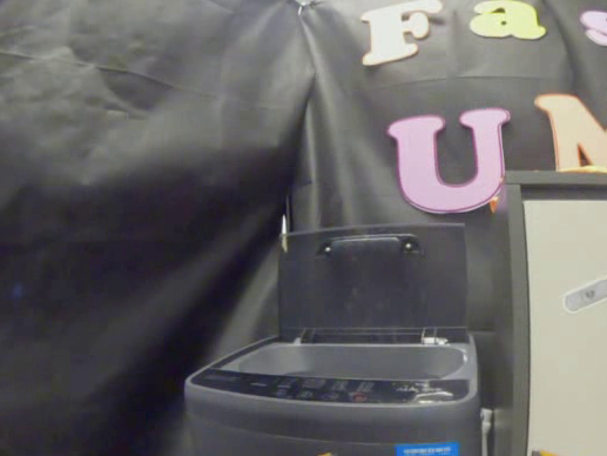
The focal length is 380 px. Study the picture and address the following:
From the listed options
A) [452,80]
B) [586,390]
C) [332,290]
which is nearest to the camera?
[586,390]

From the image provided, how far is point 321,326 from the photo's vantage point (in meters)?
0.68

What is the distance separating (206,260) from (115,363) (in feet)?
0.96

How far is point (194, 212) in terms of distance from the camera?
2.453 feet

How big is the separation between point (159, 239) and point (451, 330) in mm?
560

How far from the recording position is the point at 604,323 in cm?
26.0

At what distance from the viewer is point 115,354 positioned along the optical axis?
0.59 m

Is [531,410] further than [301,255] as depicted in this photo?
No

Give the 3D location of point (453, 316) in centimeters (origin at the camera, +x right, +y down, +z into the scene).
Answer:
(25.1, 17.0, 59.6)

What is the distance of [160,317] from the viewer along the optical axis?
67.1 cm

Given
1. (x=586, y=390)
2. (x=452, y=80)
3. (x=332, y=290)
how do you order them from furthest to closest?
(x=452, y=80)
(x=332, y=290)
(x=586, y=390)

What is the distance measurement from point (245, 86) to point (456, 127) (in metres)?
0.53

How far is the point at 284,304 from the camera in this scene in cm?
70.5

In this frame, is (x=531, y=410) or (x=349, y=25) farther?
(x=349, y=25)

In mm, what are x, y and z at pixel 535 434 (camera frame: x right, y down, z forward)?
(208, 221, 261)

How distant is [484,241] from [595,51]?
75.2 cm

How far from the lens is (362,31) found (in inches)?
41.12

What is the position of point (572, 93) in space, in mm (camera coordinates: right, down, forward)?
(625, -443, 761)

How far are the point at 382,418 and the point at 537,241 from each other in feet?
0.76

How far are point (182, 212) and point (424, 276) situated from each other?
47.3 cm

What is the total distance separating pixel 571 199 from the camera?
0.29m

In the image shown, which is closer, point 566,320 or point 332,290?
point 566,320

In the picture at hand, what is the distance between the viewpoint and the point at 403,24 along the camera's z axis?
3.282 feet
